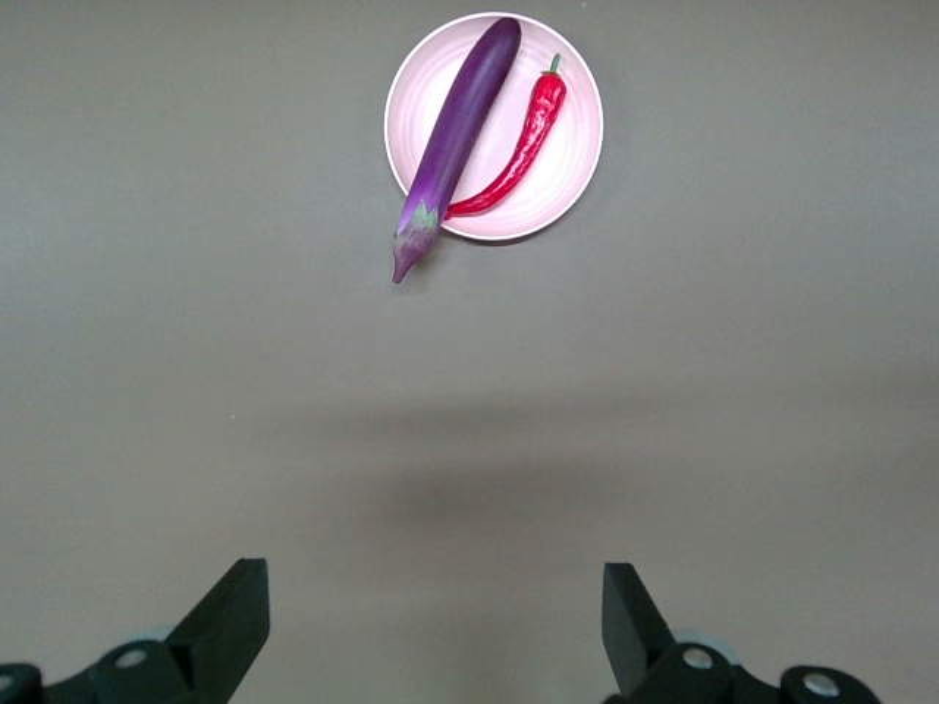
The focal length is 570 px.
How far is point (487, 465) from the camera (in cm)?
57.4
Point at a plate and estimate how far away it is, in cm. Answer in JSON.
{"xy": [555, 182], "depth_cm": 53.2}
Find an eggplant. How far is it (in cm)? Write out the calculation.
Pixel: (477, 84)
Edges: (429, 139), (469, 157)
Span in pixels = √((469 − 429)² + (157 − 139)²) = 44 px
Physical span ≈ 3.8 cm
Distance from the camera = focal length × physical span ÷ span in pixels = 570 × 3.8 ÷ 44 = 49.2 cm
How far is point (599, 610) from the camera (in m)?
0.588
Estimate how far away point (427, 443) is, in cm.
57.2
